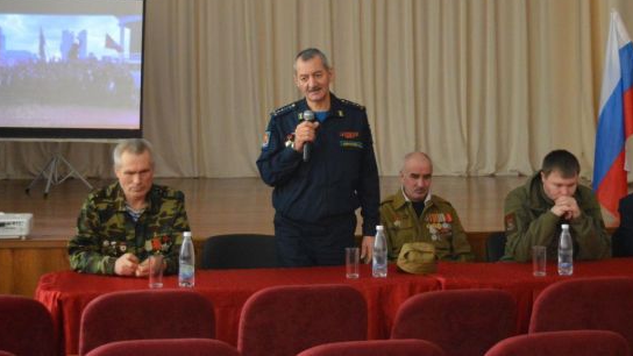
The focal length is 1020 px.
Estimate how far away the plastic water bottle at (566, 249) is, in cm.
419.1
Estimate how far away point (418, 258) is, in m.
4.078
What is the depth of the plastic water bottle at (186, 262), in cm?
383.0
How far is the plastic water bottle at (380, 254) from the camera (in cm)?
415.2
